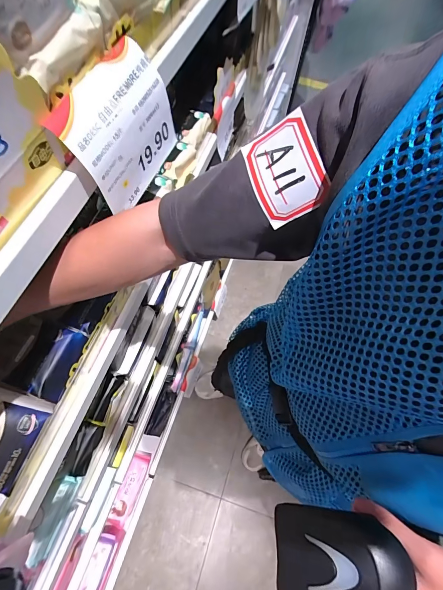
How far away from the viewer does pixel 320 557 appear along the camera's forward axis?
0.223 m

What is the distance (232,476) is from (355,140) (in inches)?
52.90

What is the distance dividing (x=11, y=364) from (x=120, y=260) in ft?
0.708

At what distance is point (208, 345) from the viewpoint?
4.718ft

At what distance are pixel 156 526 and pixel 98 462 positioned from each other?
0.804 metres

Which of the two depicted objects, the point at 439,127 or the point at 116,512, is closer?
the point at 439,127

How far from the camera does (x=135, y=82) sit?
0.272m

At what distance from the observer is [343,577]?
212mm

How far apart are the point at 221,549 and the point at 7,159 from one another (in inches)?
55.10

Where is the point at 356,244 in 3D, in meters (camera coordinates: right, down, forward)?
(0.090, -0.034, 0.194)

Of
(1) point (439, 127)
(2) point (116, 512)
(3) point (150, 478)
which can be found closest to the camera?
(1) point (439, 127)

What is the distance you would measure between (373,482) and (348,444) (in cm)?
3.6

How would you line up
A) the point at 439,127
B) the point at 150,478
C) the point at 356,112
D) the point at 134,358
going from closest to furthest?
the point at 439,127
the point at 356,112
the point at 134,358
the point at 150,478

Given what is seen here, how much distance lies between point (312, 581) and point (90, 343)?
345 millimetres

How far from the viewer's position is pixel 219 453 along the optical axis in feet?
4.090

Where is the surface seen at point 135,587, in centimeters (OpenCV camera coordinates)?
(-31.7, 108.1, 106.9)

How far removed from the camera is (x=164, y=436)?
1.115 metres

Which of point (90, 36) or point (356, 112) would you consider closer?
point (356, 112)

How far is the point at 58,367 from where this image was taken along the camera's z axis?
365mm

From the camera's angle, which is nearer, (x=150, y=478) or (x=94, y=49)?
(x=94, y=49)

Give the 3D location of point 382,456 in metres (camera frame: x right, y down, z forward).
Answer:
(0.147, 0.148, 0.266)

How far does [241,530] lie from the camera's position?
112.1 centimetres

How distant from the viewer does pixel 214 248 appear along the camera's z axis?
26.1 cm
